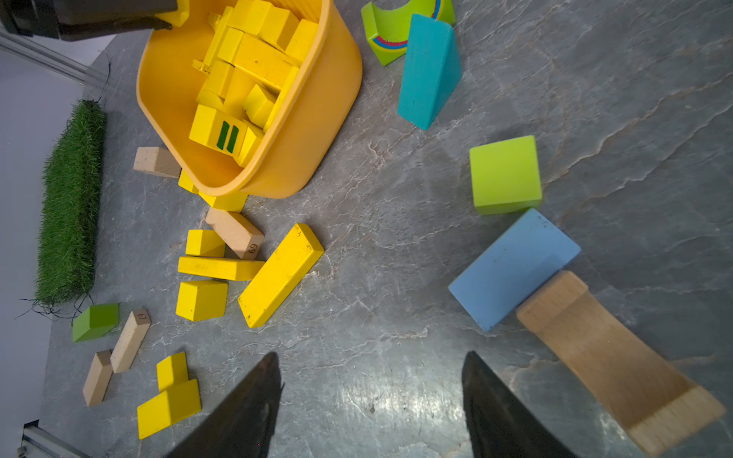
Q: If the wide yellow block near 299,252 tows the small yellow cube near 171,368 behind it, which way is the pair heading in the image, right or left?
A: Right
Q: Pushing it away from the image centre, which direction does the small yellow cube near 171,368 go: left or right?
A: Left
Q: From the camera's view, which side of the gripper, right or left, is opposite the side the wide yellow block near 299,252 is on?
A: Right
